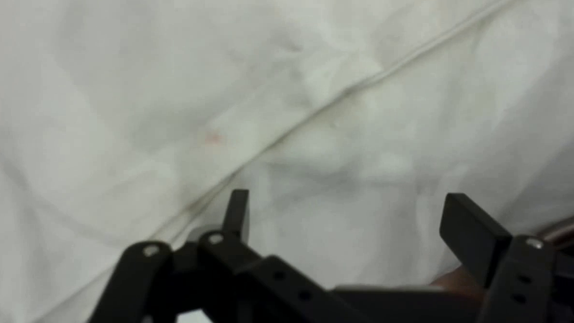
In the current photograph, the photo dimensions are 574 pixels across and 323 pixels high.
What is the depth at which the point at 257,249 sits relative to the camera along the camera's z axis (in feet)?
0.620

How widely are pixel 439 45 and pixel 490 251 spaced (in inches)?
3.41

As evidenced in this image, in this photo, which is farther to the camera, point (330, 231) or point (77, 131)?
point (330, 231)

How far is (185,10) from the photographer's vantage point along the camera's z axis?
0.148m

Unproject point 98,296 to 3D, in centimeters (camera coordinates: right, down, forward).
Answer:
(-9.5, 6.7, 17.5)

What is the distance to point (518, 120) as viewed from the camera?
16.8 cm

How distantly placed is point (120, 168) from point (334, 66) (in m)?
0.114

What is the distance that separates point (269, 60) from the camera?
153 mm

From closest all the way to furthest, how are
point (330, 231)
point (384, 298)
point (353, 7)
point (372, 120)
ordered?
point (384, 298), point (353, 7), point (372, 120), point (330, 231)

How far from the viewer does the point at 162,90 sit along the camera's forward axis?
0.159 meters

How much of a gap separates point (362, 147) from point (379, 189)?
0.087 ft

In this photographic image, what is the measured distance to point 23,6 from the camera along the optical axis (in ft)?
0.483

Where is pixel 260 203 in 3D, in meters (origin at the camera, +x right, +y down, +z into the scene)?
(-0.014, 0.022, 0.184)

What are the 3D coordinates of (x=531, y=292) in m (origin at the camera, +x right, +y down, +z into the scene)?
(0.060, 0.032, 0.087)

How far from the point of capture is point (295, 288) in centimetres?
8.5

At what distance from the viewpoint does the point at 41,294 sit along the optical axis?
0.174 meters

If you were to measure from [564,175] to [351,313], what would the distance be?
0.157 metres

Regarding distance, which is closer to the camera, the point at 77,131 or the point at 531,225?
the point at 77,131

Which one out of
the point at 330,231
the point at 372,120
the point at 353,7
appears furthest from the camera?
the point at 330,231

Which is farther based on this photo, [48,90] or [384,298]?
[48,90]

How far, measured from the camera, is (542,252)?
0.367 ft

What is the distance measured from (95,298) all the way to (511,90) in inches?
8.73

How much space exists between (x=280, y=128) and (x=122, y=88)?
73 mm
